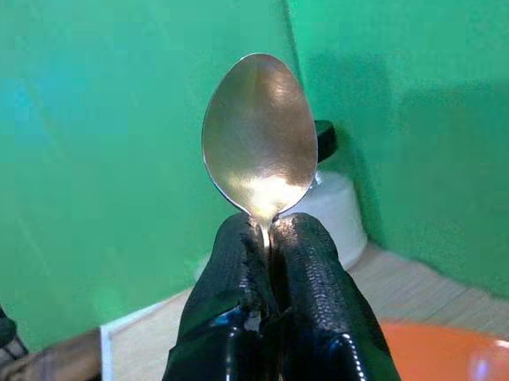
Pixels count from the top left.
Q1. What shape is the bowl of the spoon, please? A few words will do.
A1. A pointed oval

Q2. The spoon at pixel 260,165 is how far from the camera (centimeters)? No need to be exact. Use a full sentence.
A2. The spoon at pixel 260,165 lies at roughly 12 cm from the camera.

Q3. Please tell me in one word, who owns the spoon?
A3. Unknown

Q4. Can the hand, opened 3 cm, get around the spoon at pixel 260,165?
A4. No.

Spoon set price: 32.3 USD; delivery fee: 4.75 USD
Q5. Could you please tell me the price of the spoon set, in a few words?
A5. 32.3 USD

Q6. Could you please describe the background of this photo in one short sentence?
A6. There are plain green panels or walls behind a pale surface.

